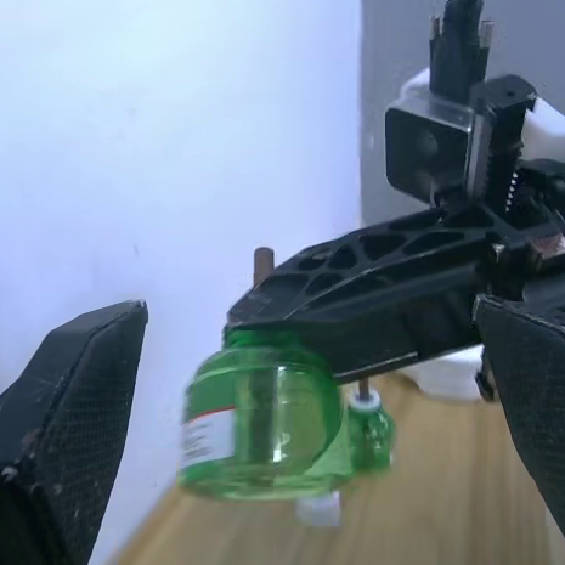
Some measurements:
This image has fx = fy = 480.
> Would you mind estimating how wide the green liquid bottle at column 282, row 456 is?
36 millimetres.
